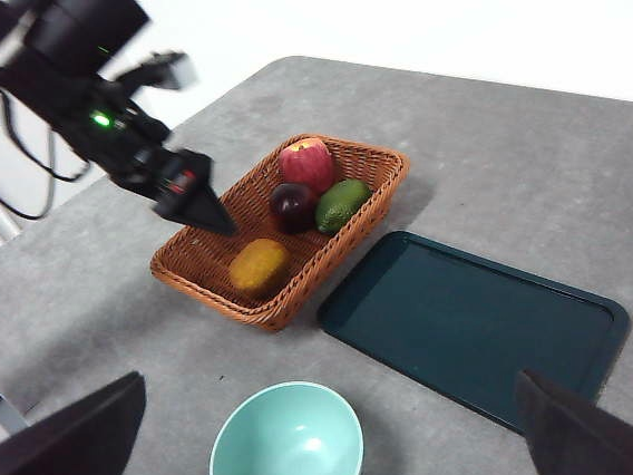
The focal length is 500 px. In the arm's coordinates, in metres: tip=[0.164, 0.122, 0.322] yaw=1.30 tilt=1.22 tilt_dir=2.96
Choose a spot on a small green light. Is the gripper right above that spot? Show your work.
Small green light: at (101, 118)
Where the gripper would land: below the image
Error right in the image ~ -0.194 m
Error up in the image ~ 0.302 m
Image right, in the arm's axes = (cos(yaw), sin(yaw)) = (cos(1.30), sin(1.30)) = (0.267, 0.964)
Image up, in the arm's axes = (-sin(yaw), cos(yaw)) = (-0.964, 0.267)
Move = error right * image right + error up * image up = -0.194 * (0.267, 0.964) + 0.302 * (-0.964, 0.267) = (-0.343, -0.106) m
Goal = tip + move = (0.164, 0.122) + (-0.343, -0.106) = (-0.179, 0.016) m
Length of the move = sqrt((-0.343)**2 + (-0.106)**2) = 0.359 m
Lined up (within 0.02 m)? 0.359 >= 0.02, so no
